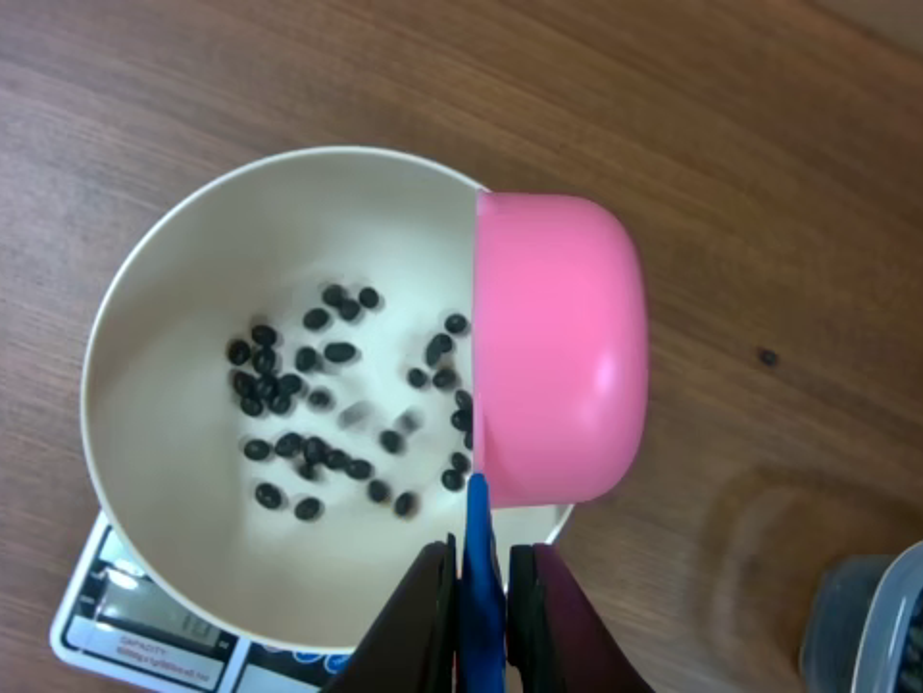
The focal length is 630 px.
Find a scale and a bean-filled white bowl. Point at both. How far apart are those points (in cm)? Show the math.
Scale: pixel (127, 634), depth ≈ 26.0 cm
Bean-filled white bowl: pixel (347, 214), depth ≈ 24.3 cm
Gap in the image plane ≈ 19.8 cm
Depth gap = 26.0 - 24.3 = 1.7 cm
Total distance = √(gap in the image plane² + depth gap²) = √(19.8² + 1.7²) = 19.9 cm
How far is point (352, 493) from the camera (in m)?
0.261
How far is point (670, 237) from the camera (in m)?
0.347
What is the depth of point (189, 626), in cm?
26.3
